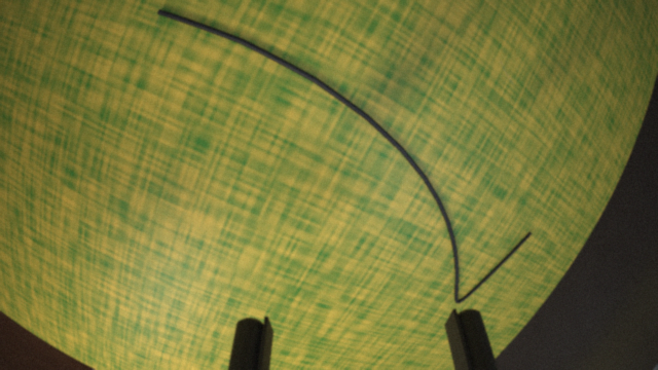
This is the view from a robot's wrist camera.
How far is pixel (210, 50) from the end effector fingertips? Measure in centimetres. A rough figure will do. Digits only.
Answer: 15
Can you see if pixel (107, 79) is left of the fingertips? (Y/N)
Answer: Y
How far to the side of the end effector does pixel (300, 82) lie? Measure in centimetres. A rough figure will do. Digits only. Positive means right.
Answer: -3
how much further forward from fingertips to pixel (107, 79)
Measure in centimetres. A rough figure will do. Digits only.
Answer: 8
